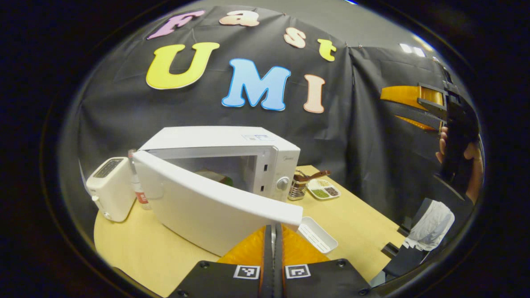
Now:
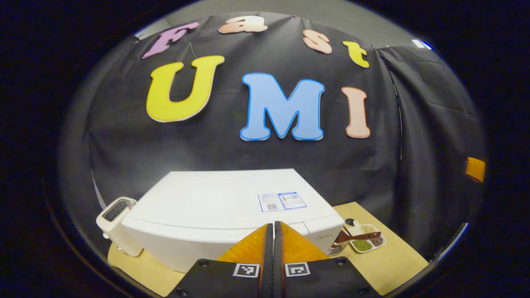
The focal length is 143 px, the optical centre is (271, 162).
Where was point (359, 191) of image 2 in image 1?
[314, 156]
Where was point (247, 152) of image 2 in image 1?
[225, 115]
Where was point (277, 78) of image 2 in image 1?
[255, 64]
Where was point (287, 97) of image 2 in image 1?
[261, 78]
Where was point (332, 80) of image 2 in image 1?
[298, 69]
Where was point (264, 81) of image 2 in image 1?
[246, 65]
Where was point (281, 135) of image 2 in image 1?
[253, 104]
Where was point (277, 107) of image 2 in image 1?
[252, 84]
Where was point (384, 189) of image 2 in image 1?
[336, 158]
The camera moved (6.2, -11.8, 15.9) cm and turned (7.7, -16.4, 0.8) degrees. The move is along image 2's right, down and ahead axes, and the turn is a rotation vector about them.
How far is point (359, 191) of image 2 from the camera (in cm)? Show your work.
In image 1: (314, 156)
Lens distortion: too large to triangulate
Estimated depth ≈ 69.3 cm
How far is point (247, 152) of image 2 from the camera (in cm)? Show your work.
In image 1: (225, 115)
Lens distortion: too large to triangulate
Estimated depth ≈ 53.5 cm
